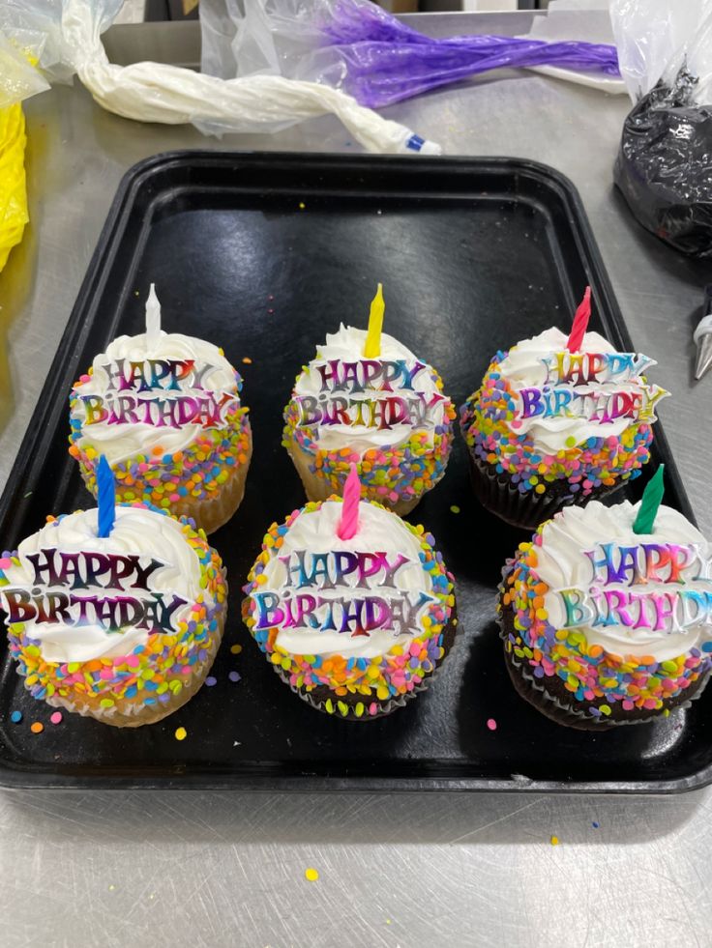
- the cupcake wrapper located at x=143, y=711 max extent: 7.2 cm
- the chocolate cupcake located at x=557, y=424 width: 8.0 cm
- width (the white frosting swirl located at x=365, y=541): 6.2 cm
- width (the cupcake located at x=351, y=607): 8.5 cm
- estimated width of the blue candle located at x=105, y=497: 0.7 cm
